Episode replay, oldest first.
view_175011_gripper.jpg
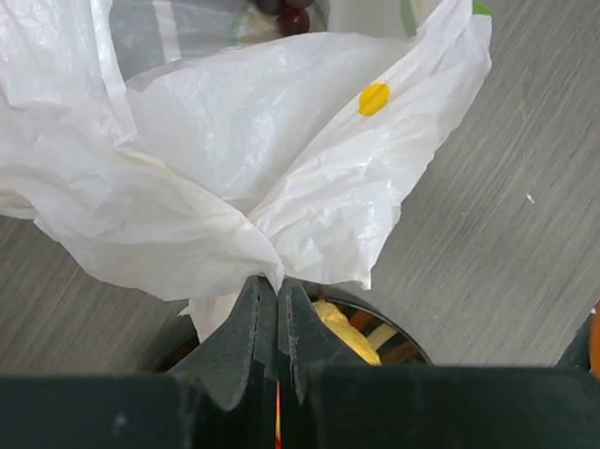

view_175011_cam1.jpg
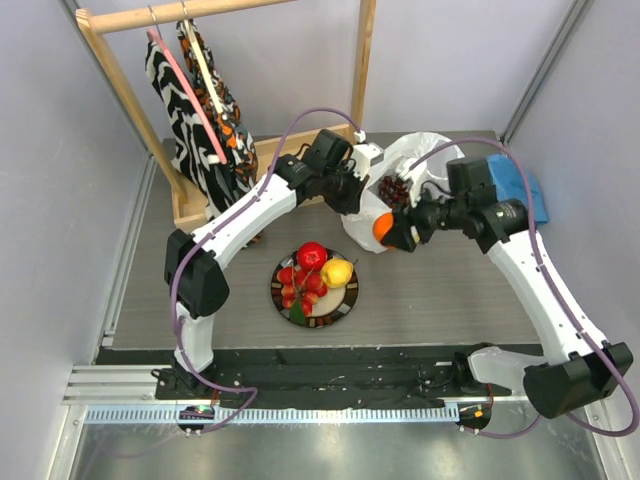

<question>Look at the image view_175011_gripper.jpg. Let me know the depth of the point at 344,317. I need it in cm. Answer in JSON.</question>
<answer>{"value_cm": 31.4}</answer>
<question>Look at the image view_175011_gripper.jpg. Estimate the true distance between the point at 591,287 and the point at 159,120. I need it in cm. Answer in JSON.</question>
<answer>{"value_cm": 36.4}</answer>
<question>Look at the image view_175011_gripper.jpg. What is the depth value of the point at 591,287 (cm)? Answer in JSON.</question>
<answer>{"value_cm": 39.1}</answer>
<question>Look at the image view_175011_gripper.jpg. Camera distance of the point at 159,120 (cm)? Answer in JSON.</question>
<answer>{"value_cm": 15.8}</answer>
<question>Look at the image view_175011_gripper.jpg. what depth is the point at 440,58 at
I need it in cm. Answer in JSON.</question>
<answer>{"value_cm": 17.8}</answer>
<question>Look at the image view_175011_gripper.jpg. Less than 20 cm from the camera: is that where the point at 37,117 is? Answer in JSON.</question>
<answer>{"value": true}</answer>
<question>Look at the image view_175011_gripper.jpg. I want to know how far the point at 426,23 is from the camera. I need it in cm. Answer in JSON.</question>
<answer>{"value_cm": 17.4}</answer>
